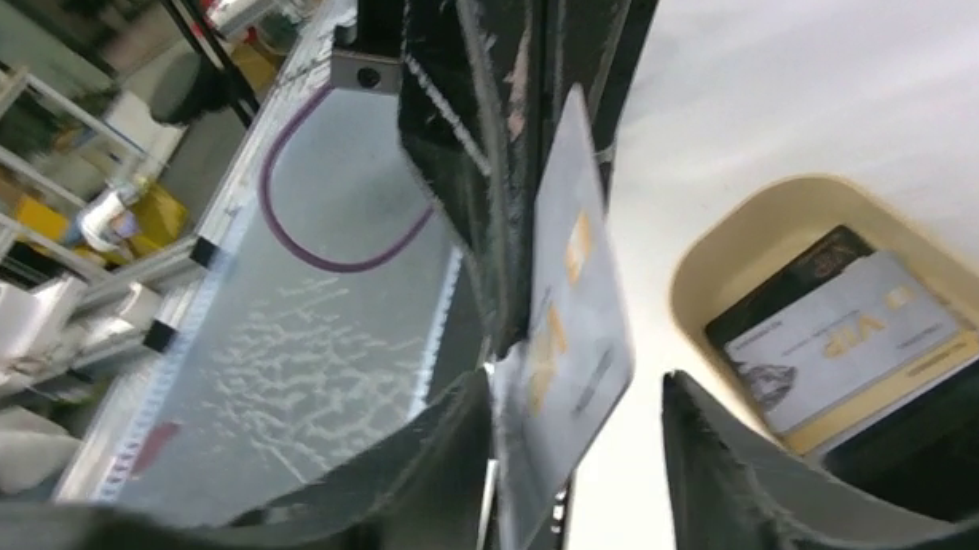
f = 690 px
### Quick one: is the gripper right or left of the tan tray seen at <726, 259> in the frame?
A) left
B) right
A

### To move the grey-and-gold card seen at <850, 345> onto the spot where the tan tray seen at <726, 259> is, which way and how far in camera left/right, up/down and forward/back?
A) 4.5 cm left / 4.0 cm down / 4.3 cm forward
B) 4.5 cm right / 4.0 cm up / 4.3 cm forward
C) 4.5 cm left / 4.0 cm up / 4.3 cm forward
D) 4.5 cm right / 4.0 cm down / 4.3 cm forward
C

